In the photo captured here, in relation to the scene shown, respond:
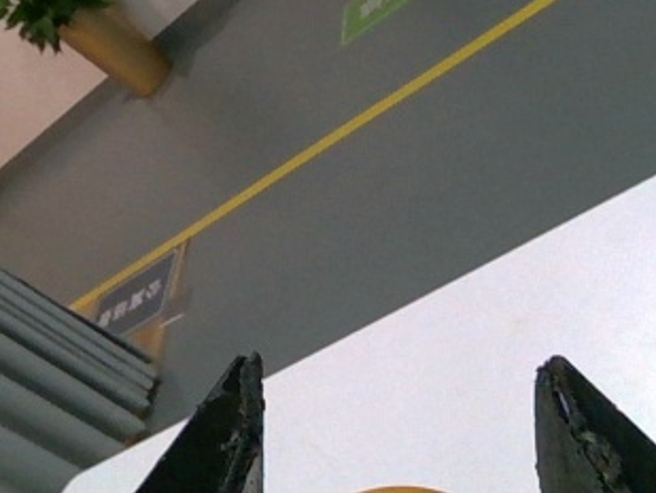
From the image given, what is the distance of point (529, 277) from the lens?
1.843 ft

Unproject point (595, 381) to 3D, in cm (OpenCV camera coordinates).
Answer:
(15.0, 7.5, 48.1)

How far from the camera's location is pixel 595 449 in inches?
3.25

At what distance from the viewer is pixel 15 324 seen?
209.1 centimetres

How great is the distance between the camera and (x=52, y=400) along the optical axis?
2.095 metres

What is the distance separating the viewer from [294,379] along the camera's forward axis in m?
0.679

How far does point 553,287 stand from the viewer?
1.774ft

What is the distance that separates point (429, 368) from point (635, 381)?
15.2 cm

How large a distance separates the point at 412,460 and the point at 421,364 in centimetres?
7.0

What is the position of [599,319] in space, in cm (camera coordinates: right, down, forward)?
(15.9, 4.2, 50.2)

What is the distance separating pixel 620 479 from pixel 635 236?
46.7 cm

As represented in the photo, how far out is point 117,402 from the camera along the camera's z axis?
2.260m

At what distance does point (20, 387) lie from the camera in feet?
6.608

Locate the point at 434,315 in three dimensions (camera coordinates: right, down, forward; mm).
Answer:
(75, 48, 606)

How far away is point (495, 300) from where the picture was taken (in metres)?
0.571
